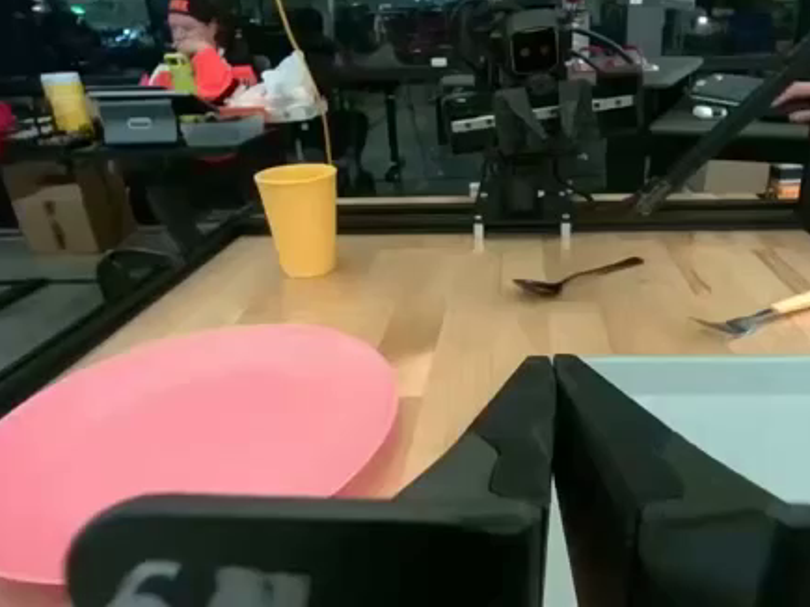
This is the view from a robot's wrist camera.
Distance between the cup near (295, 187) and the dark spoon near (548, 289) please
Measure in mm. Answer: 273
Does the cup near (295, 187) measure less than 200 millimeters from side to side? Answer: yes
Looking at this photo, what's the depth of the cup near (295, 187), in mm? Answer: 603
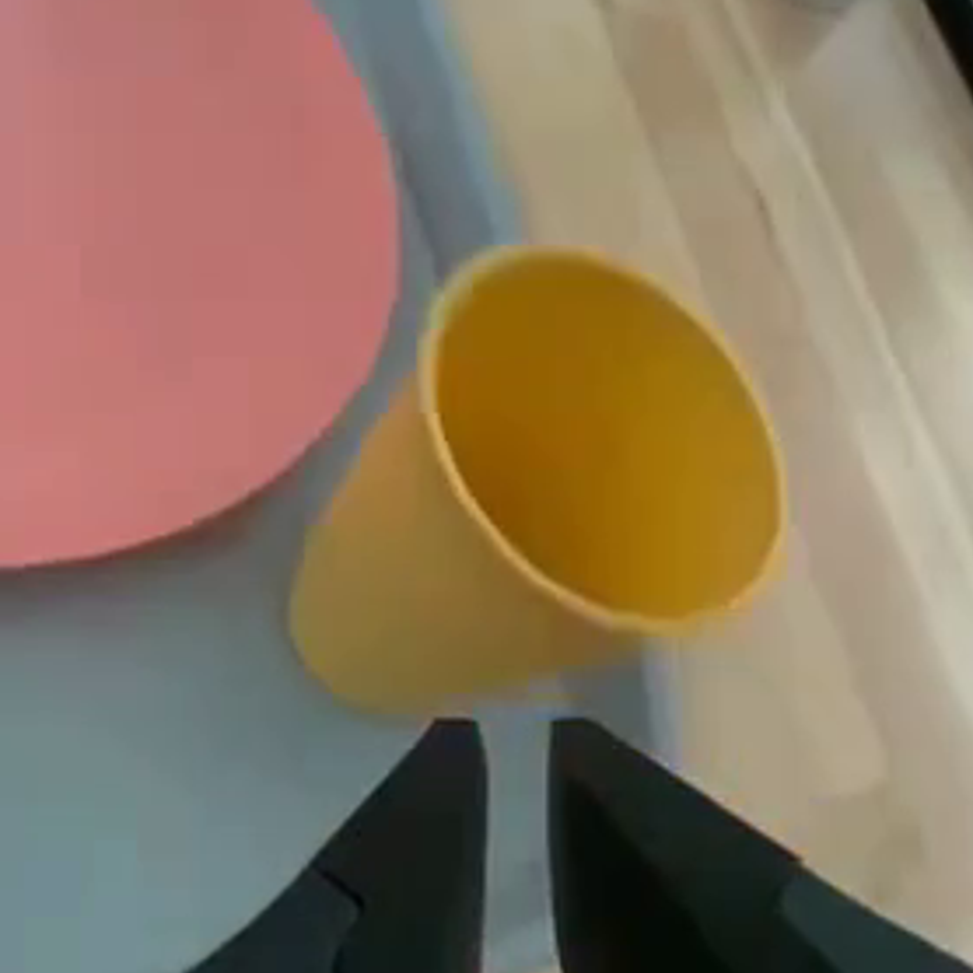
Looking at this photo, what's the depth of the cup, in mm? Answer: 277
